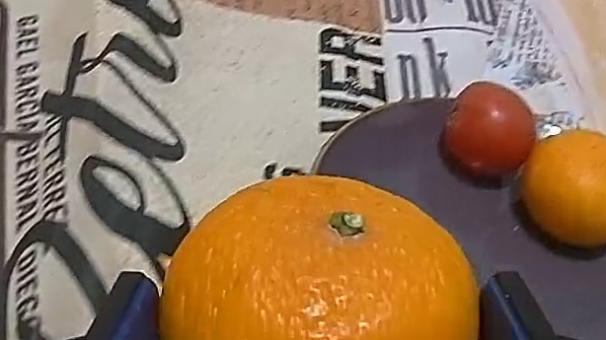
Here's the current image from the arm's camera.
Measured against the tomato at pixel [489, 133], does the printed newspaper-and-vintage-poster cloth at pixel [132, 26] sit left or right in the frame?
left

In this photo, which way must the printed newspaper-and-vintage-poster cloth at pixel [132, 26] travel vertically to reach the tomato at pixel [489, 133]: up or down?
down

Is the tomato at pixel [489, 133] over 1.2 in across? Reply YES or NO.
YES

